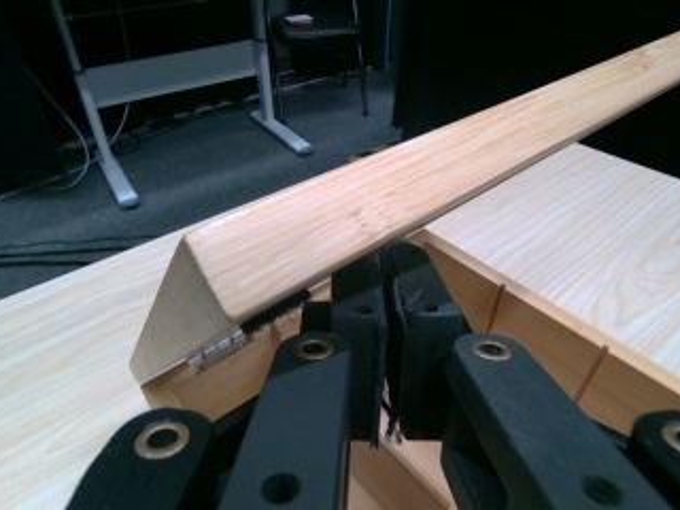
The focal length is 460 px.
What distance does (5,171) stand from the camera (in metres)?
1.73

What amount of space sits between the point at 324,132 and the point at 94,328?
196.0 cm

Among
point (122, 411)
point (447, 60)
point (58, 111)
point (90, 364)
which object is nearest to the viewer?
point (122, 411)

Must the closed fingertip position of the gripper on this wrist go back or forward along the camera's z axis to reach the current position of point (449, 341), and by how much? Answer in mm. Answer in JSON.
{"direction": "back", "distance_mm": 37}

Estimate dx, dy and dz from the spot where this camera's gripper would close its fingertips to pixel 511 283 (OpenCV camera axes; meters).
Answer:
(0.106, 0.012, 0.196)

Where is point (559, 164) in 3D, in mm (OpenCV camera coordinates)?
(291, -120, 610)

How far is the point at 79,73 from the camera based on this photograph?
65.57 inches

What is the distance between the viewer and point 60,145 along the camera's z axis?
2.04 m

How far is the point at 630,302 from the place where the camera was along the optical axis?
0.41 m

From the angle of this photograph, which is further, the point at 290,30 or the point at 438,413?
the point at 290,30

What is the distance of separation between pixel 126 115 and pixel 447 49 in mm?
1522

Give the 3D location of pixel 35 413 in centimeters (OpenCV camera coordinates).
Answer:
(-21.4, 11.1, 31.9)

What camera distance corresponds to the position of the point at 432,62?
60.79 inches

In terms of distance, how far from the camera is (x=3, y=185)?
183.2 centimetres

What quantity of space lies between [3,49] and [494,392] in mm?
1909

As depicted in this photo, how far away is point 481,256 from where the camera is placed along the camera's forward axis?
456 millimetres

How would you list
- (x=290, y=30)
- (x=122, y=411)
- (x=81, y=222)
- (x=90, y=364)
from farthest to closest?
(x=290, y=30) > (x=81, y=222) > (x=90, y=364) > (x=122, y=411)

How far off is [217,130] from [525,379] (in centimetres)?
236.2

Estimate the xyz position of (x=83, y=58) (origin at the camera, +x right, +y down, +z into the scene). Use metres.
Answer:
(-0.982, -0.754, 1.747)

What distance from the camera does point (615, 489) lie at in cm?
4.7

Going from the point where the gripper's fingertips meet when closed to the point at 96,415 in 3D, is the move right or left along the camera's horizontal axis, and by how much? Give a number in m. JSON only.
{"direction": "left", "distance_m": 0.178}

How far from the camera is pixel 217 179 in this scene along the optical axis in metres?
1.86

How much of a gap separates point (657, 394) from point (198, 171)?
189.0 centimetres

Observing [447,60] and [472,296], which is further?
[447,60]

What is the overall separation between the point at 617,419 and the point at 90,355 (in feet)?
1.23

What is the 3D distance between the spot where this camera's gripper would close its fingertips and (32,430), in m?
0.31
